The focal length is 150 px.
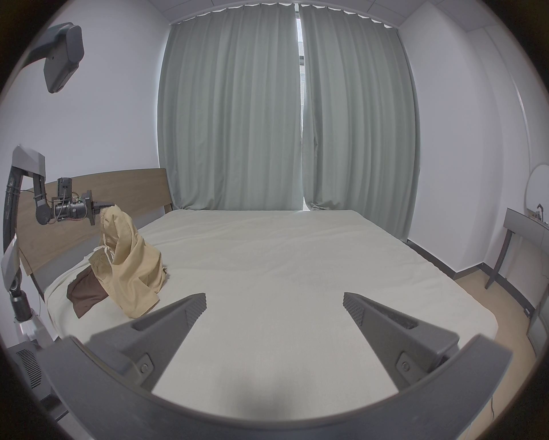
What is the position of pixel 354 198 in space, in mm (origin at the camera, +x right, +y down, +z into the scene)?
(827, -224, 1419)

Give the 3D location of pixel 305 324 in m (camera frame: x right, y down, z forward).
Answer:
(0.080, 0.269, 0.336)

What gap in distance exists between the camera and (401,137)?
3.675 feet

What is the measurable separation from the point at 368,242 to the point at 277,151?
1.061 meters

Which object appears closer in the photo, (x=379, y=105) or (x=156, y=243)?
(x=156, y=243)

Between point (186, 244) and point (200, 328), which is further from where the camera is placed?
point (186, 244)

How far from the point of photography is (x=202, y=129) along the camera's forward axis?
4.056ft

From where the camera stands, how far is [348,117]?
113.5 centimetres

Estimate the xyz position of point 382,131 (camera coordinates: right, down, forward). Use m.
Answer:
(1.068, -0.883, 1.133)

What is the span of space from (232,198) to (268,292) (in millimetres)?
1188

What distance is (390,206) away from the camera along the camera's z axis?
1.359m

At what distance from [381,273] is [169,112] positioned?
2.124m

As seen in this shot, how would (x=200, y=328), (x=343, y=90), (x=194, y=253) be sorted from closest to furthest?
(x=200, y=328) < (x=194, y=253) < (x=343, y=90)

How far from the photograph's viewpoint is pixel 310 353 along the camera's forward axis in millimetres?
258

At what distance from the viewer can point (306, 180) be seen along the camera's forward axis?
138.7cm

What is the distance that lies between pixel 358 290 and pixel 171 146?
1898 millimetres

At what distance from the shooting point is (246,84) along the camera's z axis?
1.083m

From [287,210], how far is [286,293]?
1102 millimetres

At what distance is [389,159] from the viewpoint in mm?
1212

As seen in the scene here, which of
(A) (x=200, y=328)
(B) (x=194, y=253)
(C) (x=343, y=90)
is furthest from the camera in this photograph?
(C) (x=343, y=90)

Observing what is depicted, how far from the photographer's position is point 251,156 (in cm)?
131.2

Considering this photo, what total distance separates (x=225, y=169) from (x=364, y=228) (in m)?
1.336
